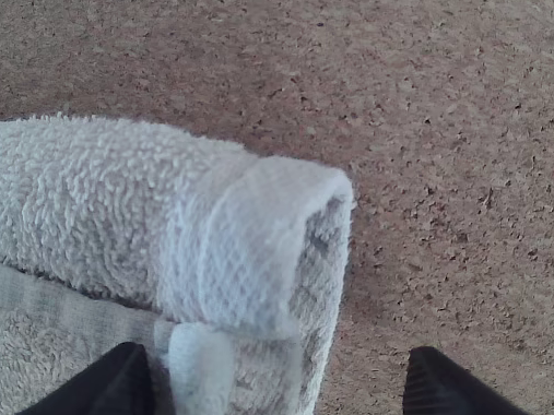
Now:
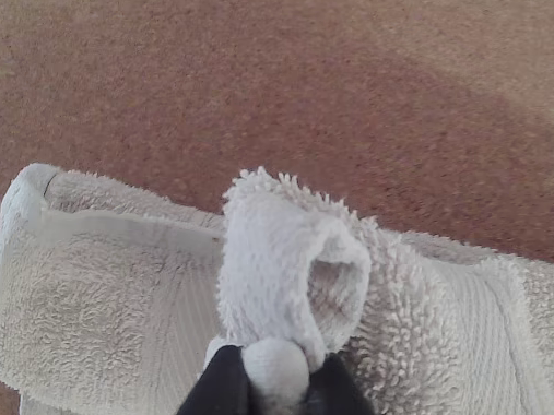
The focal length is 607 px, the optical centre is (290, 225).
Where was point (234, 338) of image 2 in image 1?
moved
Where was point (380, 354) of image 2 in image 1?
out of view
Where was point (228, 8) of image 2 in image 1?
out of view
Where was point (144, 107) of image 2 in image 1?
out of view
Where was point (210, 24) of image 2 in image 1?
out of view
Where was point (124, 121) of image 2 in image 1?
out of view
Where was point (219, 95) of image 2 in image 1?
out of view
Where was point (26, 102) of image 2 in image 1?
out of view
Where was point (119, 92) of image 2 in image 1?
out of view
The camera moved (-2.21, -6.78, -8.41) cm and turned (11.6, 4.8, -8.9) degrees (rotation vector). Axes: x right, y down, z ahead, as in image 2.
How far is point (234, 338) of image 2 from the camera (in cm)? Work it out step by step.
Same point in image 1: it moved, so can't triangulate
Depth: about 10.5 cm
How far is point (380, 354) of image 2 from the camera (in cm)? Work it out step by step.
Same point in image 1: out of view, so can't triangulate
Depth: about 10.2 cm
